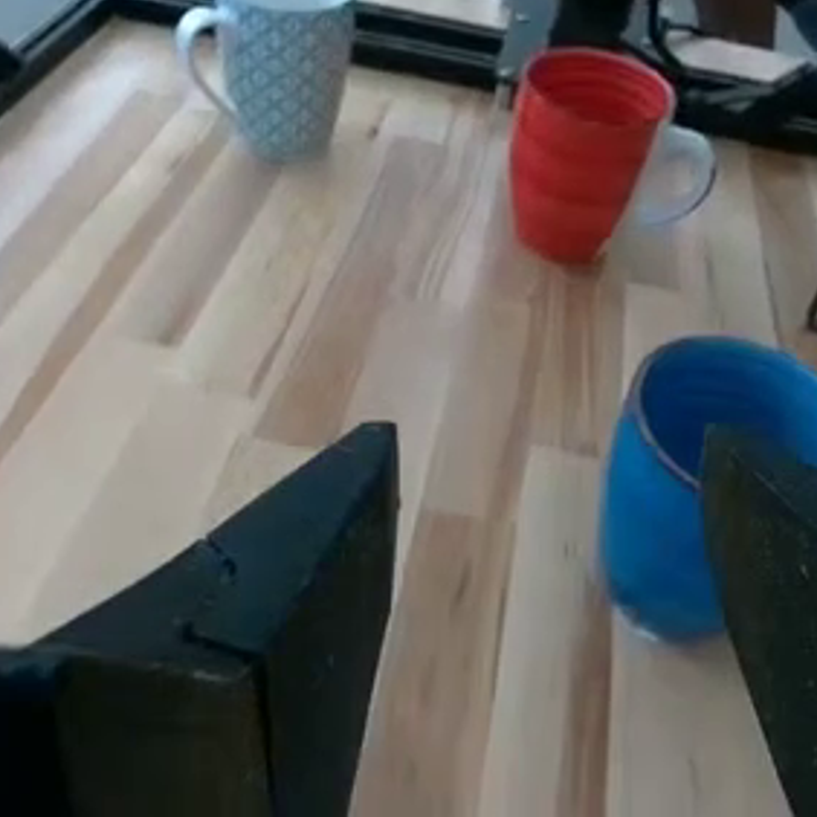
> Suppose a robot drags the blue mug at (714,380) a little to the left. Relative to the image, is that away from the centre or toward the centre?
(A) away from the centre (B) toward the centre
(B) toward the centre
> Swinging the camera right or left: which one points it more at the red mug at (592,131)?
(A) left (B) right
(B) right
